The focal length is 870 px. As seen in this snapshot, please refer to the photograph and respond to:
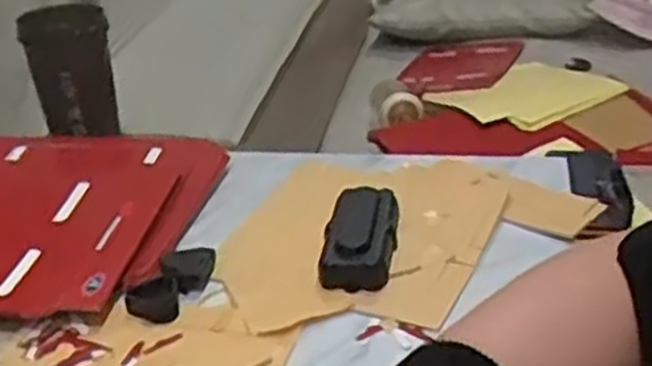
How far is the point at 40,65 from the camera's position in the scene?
2.877 feet

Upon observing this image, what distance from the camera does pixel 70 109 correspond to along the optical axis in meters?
0.88

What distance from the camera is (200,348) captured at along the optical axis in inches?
22.13

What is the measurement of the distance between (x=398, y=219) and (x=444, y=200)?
0.06 meters

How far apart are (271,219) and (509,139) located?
25.49 inches

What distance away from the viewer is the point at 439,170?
742 millimetres

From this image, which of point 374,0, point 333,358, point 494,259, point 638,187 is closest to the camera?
point 333,358

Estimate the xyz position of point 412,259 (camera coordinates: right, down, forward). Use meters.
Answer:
(0.064, 0.056, 0.637)

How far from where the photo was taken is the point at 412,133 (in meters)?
1.26

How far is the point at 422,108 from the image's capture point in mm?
1340

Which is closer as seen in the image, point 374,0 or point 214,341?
point 214,341

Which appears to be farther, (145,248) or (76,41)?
(76,41)

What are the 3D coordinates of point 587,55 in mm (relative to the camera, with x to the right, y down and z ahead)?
(470, -229, 1565)

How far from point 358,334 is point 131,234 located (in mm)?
208

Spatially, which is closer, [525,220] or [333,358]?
[333,358]

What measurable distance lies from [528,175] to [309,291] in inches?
9.81

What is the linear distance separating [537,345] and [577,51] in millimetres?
1318

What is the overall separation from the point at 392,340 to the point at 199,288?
0.505 ft

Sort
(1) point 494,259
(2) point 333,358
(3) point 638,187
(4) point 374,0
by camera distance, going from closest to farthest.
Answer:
(2) point 333,358, (1) point 494,259, (3) point 638,187, (4) point 374,0

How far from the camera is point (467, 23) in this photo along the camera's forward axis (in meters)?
1.64

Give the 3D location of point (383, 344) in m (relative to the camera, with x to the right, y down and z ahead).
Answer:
(0.038, 0.106, 0.569)

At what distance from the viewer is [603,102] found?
1.29 meters

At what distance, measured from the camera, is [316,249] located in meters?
0.65
